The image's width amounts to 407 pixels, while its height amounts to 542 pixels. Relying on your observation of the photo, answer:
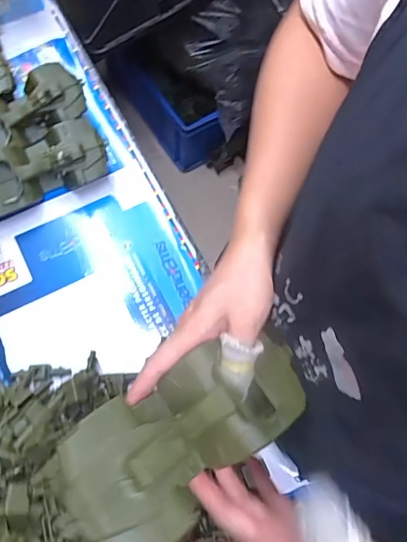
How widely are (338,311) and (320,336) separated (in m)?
0.037

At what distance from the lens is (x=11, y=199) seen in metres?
0.529

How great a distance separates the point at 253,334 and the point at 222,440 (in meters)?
0.073

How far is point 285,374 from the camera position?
1.016 ft

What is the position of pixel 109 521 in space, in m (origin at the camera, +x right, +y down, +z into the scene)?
(-0.050, 0.127, 0.214)

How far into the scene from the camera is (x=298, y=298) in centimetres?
28.2

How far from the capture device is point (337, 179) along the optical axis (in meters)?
0.220

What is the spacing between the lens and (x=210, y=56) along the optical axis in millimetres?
1089

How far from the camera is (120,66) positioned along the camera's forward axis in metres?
1.435

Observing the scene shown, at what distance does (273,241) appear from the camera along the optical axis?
0.309 metres

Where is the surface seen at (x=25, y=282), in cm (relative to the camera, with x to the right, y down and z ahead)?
(-23.2, 1.4, 52.7)

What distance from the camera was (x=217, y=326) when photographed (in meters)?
0.289

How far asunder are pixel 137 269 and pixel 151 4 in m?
0.681

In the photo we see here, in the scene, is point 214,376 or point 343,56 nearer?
point 214,376

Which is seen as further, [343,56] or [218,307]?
[343,56]

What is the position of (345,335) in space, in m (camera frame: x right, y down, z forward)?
(0.076, 0.036, 0.248)

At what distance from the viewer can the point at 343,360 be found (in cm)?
26.0

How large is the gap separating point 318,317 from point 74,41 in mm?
615
